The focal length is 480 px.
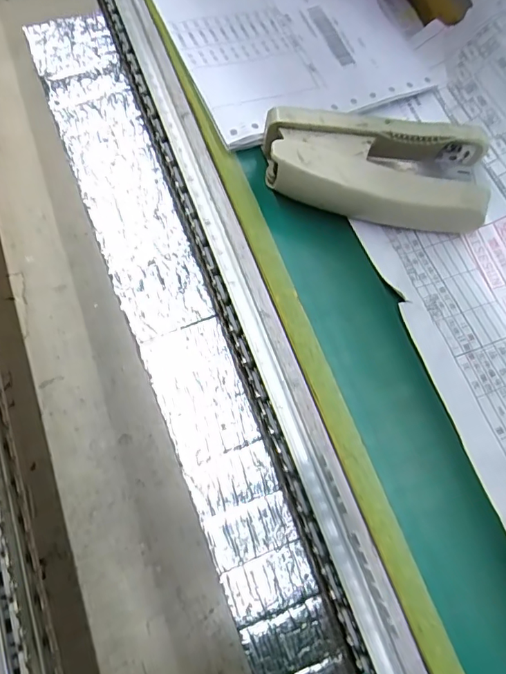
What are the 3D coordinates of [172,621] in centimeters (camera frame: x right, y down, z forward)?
(-4.9, 17.4, 29.3)

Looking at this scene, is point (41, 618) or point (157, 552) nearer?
point (41, 618)

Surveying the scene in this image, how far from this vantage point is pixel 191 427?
0.326 m

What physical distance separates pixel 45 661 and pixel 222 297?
0.192 meters

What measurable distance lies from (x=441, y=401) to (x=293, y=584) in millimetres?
153

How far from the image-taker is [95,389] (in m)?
0.348

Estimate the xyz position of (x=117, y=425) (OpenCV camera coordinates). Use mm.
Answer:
(-96, 62, 338)

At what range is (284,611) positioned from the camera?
11.47 inches

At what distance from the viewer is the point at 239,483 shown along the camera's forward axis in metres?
0.316

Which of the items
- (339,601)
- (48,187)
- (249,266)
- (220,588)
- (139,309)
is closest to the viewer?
(339,601)

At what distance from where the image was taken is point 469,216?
9.82 inches

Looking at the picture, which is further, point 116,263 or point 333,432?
point 116,263

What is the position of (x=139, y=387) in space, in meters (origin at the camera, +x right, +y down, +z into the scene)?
(-0.083, 0.036, 0.349)

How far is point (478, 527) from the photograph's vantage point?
0.212 metres

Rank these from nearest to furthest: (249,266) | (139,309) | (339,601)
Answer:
1. (339,601)
2. (249,266)
3. (139,309)

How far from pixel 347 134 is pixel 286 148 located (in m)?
0.034

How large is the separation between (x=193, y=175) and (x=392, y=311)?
134 mm

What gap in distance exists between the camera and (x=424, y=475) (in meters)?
0.216

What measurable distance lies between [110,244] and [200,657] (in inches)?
11.37

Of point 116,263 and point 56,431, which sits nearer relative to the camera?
point 56,431

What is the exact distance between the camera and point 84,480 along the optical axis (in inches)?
12.63

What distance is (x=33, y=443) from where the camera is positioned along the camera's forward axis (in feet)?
1.076

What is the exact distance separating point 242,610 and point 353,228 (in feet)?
0.771
